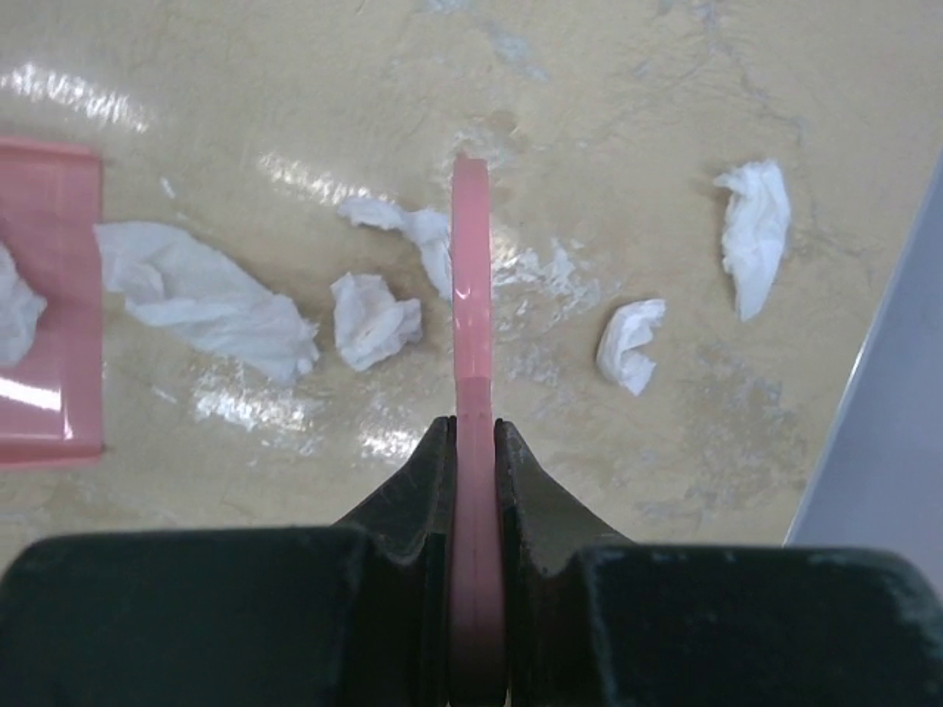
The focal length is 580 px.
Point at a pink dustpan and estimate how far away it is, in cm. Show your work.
Position in the image: (50, 183)
Opposite edges: (51, 145), (51, 464)
Size in pixels = 464 − 145 = 319 px
Actual size ≈ 14.9 cm
Distance from the camera = focal length × actual size ÷ size in pixels = 580 × 14.9 ÷ 319 = 27.1 cm
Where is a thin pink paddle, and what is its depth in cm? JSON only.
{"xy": [476, 597], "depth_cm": 9.7}
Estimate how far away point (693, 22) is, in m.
0.313
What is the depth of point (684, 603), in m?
0.032
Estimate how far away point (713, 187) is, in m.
0.335
